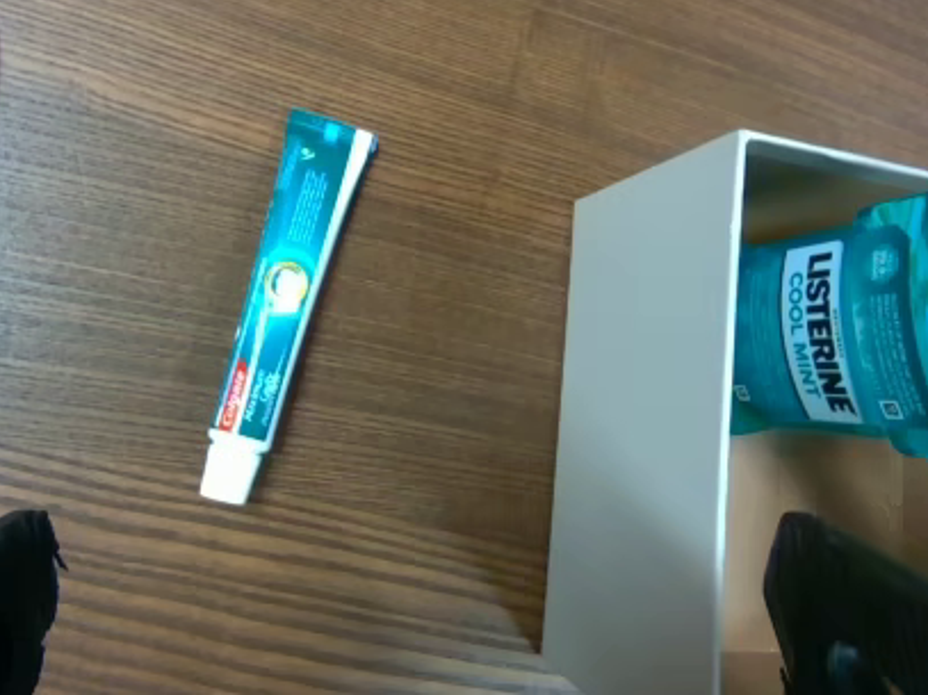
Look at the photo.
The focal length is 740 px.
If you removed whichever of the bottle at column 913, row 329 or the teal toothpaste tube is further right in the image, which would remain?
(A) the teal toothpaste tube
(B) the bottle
(A)
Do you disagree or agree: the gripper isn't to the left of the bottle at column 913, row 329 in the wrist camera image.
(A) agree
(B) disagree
(B)
